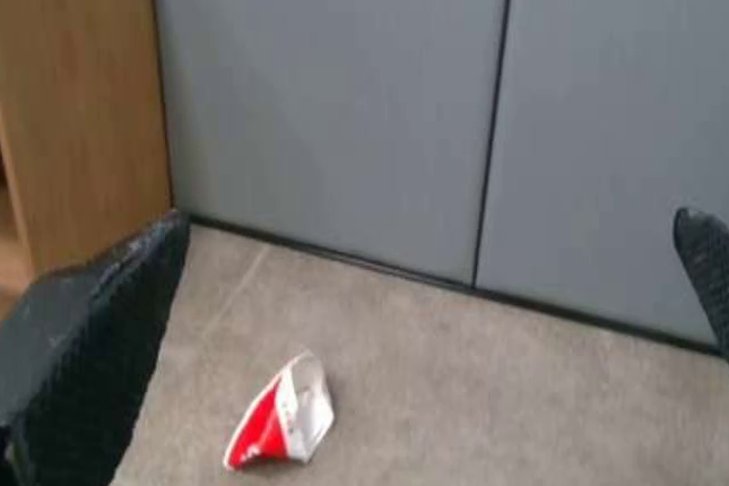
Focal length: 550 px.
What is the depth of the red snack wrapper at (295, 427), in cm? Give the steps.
Actual size ~ 8.9 cm
Endpoints: (254, 400), (318, 442)
Apparent size = sqrt((318 - 254)**2 + (442 - 400)**2) = 77 px
Distance from the camera = focal length * actual size / apparent size = 550 * 8.9 / 77 = 63.6 cm
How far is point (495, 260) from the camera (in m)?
0.88
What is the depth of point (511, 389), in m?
0.77
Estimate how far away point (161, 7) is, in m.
0.89
